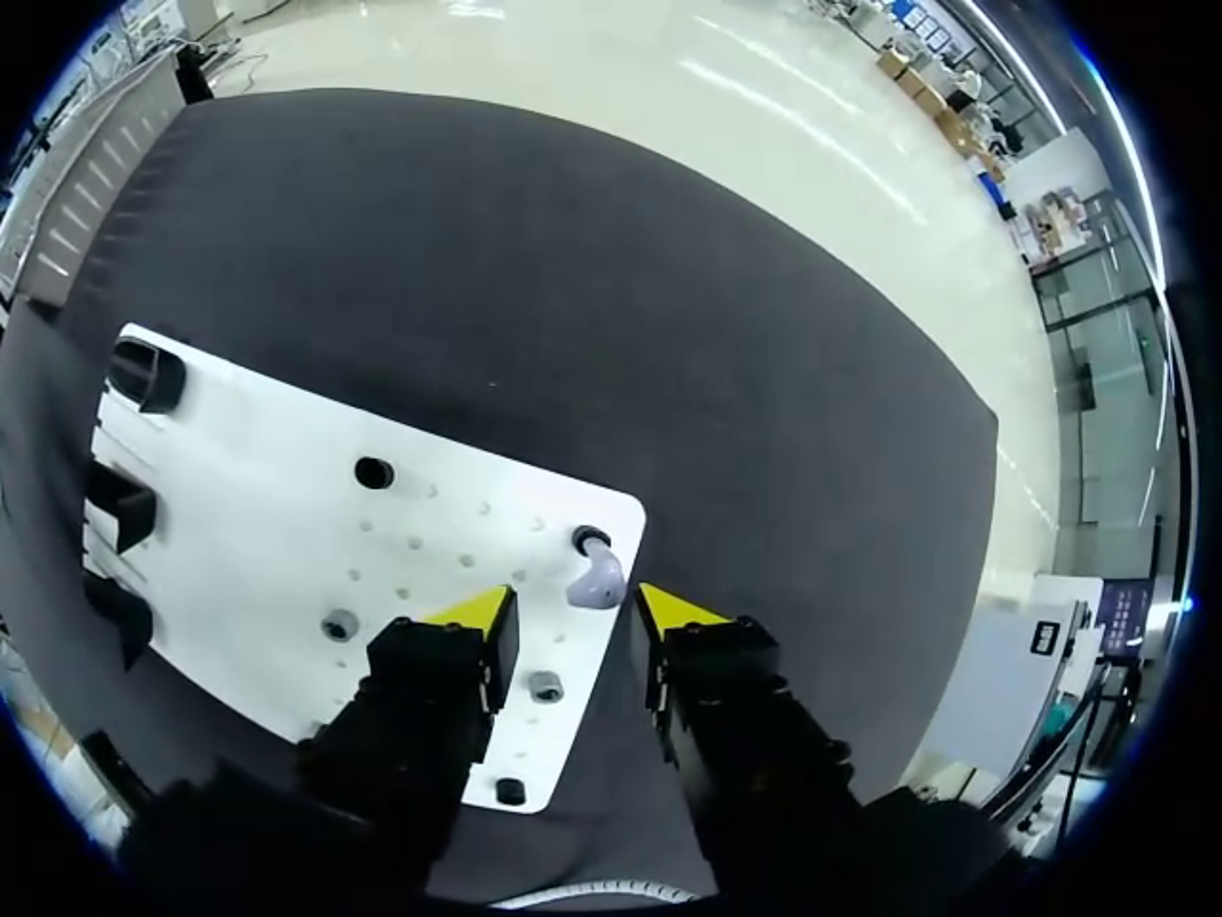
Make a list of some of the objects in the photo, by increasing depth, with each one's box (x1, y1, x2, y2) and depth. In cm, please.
1. grey plastic knob: [567, 527, 626, 609], 11.1 cm
2. white pegboard: [84, 325, 645, 814], 12.3 cm

